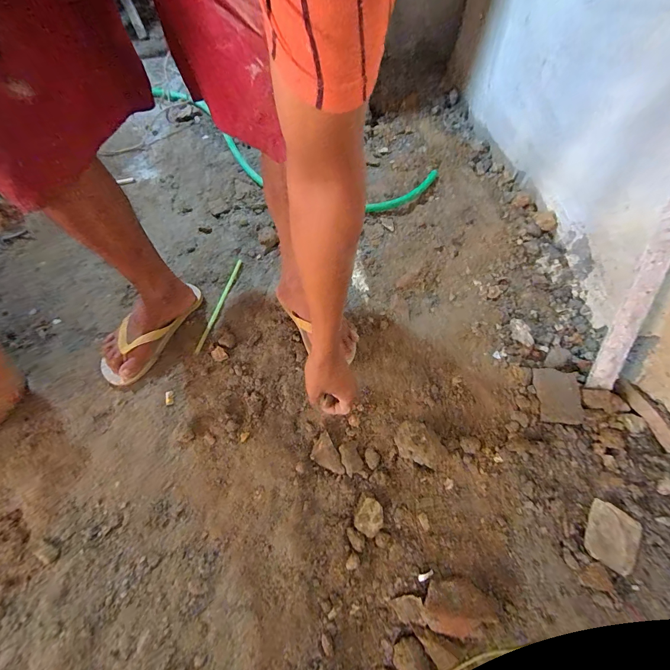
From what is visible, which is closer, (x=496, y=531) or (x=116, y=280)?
(x=496, y=531)

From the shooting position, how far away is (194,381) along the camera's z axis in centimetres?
64.9

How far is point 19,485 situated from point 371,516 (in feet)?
1.876

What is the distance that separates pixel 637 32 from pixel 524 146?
1.016 ft

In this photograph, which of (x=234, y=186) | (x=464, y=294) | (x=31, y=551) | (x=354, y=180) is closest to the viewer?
(x=354, y=180)

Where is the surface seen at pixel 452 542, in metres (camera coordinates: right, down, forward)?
(0.185, 0.327, 0.537)

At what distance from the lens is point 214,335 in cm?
70.9

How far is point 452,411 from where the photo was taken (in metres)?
0.632

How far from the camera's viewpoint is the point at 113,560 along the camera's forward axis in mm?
510

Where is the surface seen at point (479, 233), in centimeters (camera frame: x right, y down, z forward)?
(35.0, -24.6, 82.5)

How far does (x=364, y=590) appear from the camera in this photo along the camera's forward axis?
505mm

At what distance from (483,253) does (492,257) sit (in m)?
0.023

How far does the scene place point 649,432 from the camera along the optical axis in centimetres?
60.0

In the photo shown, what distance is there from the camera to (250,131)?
400 mm

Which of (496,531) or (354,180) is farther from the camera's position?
(496,531)

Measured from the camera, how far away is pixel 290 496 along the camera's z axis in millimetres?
552

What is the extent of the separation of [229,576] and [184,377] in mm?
338

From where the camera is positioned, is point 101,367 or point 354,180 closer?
point 354,180

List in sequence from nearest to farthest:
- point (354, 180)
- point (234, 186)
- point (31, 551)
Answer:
point (354, 180)
point (31, 551)
point (234, 186)

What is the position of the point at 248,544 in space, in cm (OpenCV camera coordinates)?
(-13.4, 32.6, 52.9)

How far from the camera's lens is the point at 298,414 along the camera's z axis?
61.8cm

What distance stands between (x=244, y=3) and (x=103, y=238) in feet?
1.224

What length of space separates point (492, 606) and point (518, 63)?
112.7 centimetres
